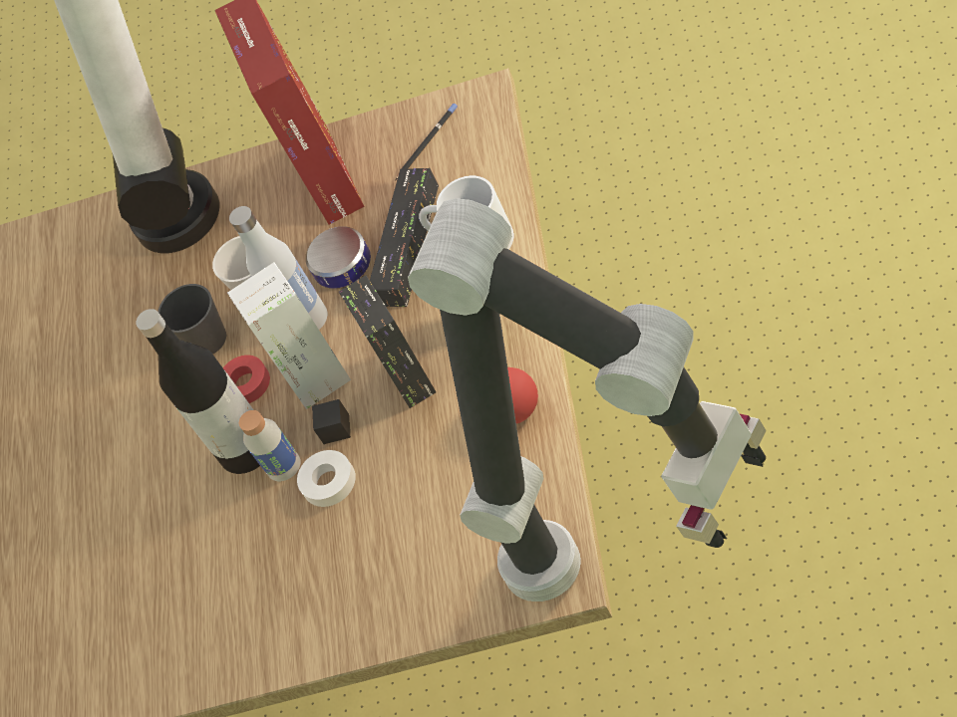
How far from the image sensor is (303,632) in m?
2.407

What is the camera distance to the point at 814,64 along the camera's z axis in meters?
3.550

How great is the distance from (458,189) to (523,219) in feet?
0.335

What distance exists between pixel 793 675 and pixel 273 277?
1014 millimetres

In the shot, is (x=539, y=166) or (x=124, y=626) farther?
(x=539, y=166)

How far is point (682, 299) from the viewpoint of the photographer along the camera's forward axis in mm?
3350

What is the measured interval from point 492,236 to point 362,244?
0.920 meters

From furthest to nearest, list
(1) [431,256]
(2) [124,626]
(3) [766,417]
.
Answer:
1. (3) [766,417]
2. (2) [124,626]
3. (1) [431,256]

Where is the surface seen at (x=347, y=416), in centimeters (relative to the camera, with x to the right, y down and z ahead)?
(-16.9, 7.5, 256.0)

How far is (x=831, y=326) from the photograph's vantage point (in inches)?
127.21

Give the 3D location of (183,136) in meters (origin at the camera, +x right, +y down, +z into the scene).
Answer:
(-0.583, -0.439, 3.933)

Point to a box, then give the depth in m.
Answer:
(289, 335), 2.488 m

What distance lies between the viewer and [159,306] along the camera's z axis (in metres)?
2.669

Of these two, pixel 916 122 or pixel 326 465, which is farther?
pixel 916 122

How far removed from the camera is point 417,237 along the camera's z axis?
2672 mm

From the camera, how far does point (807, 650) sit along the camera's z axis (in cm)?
292.8

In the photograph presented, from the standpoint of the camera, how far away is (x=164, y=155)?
2.728 m

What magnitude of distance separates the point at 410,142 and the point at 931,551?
0.984 meters
